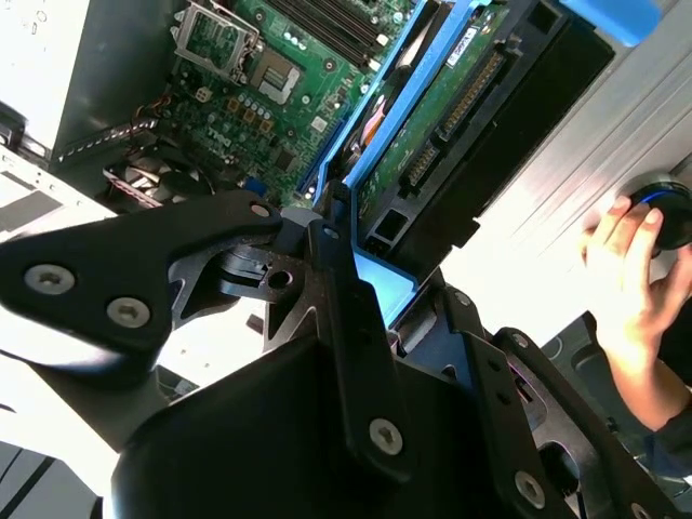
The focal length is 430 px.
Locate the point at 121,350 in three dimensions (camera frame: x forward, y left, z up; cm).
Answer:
(6.4, 3.4, -1.4)

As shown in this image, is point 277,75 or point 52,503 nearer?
point 277,75

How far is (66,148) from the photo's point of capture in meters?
0.332

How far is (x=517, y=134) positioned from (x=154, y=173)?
32.9 centimetres

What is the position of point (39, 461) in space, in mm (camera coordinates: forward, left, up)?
(1035, 746, -498)

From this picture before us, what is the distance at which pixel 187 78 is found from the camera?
0.412 metres

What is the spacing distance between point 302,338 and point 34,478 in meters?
1.280

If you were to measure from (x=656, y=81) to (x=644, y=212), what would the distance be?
0.381 ft

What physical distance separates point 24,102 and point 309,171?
9.34 inches

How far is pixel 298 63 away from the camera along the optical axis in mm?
394

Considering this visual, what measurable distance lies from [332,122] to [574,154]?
24.0cm

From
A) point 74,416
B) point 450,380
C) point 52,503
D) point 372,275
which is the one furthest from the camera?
point 52,503

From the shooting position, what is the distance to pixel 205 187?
38.7cm

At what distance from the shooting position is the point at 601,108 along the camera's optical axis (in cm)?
39.4

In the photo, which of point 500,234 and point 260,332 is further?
point 500,234

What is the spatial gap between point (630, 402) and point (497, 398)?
0.585 m

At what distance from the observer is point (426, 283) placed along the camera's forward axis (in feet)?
0.454

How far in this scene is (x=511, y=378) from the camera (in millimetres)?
96

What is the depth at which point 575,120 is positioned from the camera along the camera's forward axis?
403mm

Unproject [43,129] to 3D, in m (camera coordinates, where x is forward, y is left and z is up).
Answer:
(0.309, 0.220, 0.094)

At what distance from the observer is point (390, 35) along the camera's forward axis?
0.371 m

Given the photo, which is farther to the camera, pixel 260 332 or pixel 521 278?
pixel 521 278

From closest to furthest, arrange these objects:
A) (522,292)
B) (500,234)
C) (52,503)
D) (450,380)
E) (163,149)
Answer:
1. (450,380)
2. (163,149)
3. (500,234)
4. (522,292)
5. (52,503)
